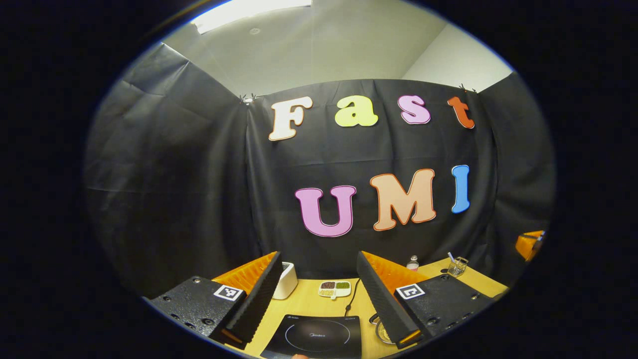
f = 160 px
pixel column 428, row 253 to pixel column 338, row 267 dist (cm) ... 52
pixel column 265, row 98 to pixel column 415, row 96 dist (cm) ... 98
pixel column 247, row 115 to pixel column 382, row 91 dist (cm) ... 86
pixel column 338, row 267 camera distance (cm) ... 73
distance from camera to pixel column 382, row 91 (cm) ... 75
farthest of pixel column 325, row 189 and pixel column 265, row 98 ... pixel column 265, row 98
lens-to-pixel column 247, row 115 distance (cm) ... 90
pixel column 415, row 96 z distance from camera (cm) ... 71
